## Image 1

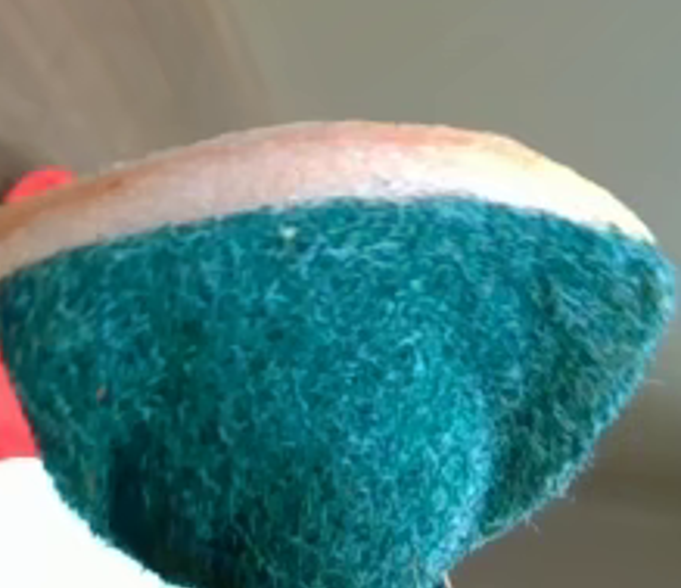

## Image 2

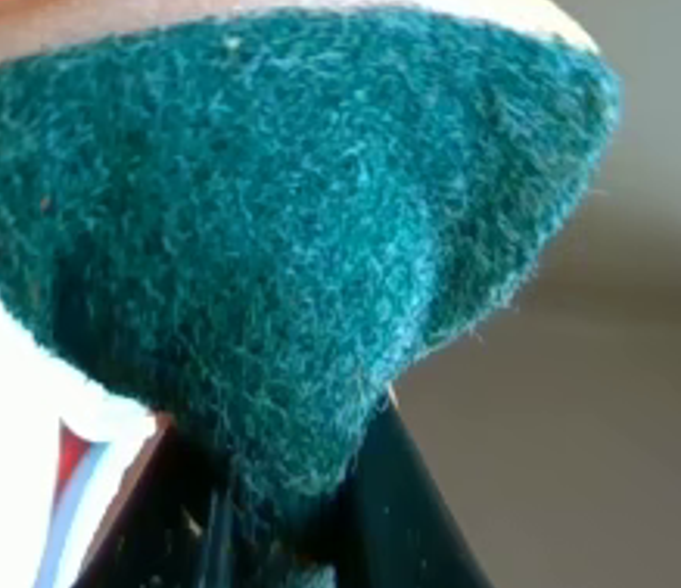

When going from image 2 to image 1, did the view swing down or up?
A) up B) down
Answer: A)
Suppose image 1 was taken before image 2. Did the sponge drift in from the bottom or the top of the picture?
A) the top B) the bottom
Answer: B)
